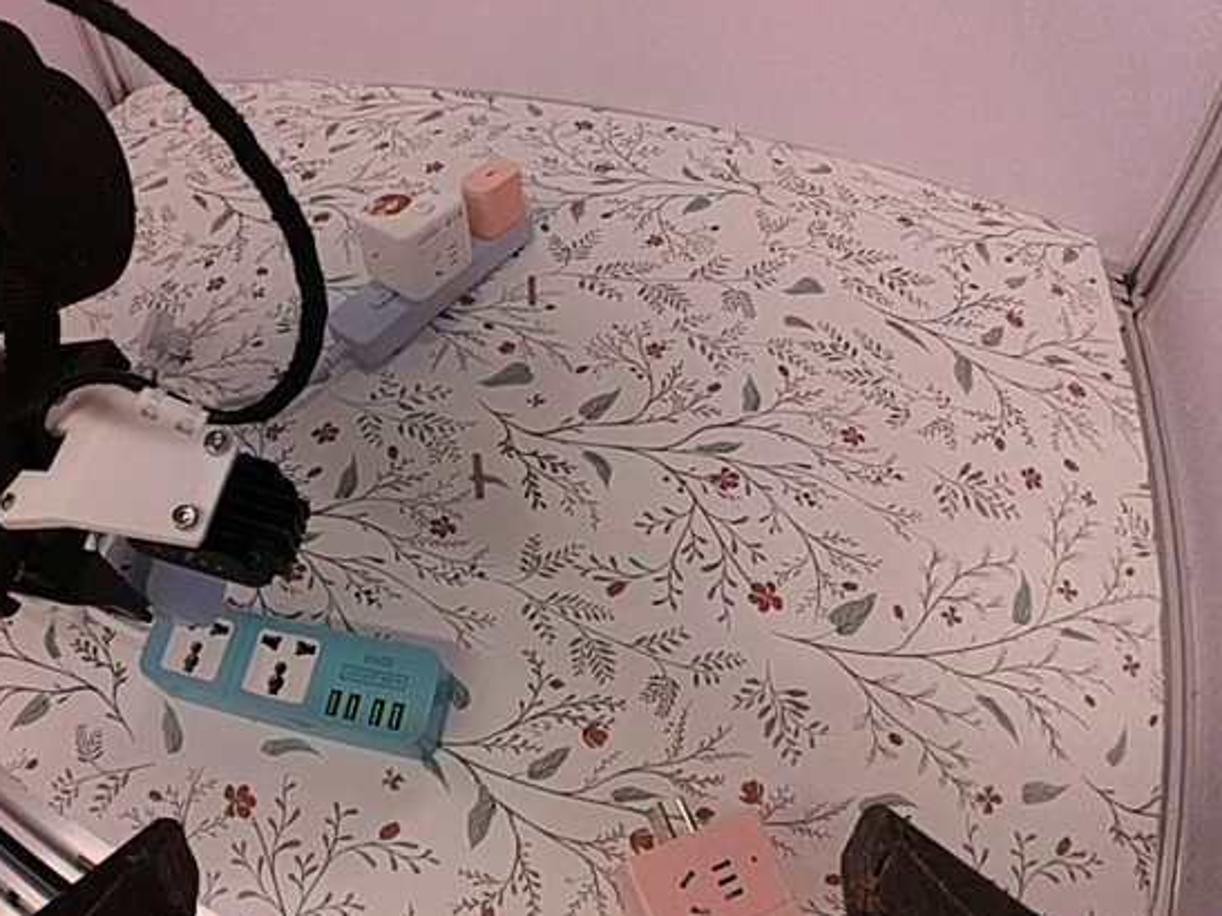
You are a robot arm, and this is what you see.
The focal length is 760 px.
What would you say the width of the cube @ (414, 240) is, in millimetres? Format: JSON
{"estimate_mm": 68}

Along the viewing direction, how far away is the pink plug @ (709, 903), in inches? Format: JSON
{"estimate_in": 9.9}

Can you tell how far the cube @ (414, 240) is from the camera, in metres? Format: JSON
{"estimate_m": 0.444}

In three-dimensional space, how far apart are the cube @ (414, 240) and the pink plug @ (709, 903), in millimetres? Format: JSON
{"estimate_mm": 384}

